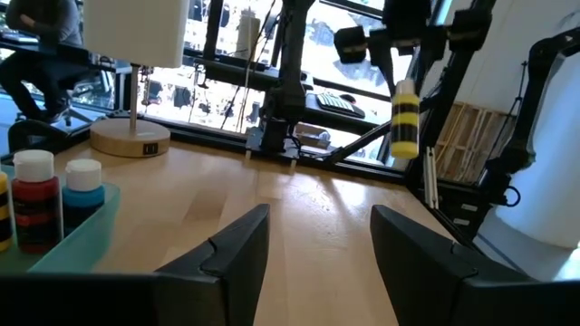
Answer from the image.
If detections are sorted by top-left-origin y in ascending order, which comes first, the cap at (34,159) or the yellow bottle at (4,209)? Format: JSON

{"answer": "the cap"}

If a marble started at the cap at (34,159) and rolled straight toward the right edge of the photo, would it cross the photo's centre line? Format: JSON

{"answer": "yes"}

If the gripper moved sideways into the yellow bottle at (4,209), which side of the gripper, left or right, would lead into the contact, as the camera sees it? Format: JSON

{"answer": "left"}

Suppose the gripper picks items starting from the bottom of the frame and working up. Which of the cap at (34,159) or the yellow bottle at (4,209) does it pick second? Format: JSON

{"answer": "the cap"}

